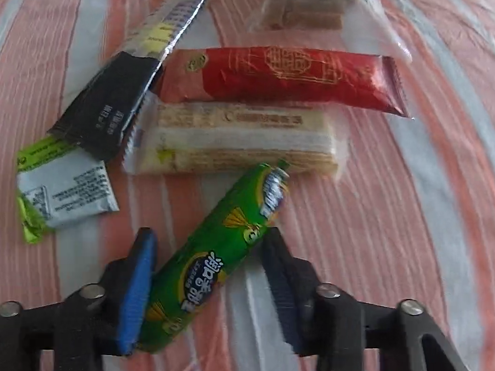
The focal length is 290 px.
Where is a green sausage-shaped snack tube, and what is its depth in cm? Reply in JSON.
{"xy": [258, 199], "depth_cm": 11.1}
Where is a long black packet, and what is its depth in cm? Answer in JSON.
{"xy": [116, 103], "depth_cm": 13.8}
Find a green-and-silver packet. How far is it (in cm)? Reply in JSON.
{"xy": [64, 193], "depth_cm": 12.9}
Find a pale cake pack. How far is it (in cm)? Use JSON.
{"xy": [238, 136], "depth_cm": 12.7}
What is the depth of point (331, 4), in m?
0.148
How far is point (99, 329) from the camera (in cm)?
6.4
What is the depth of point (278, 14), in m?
0.155
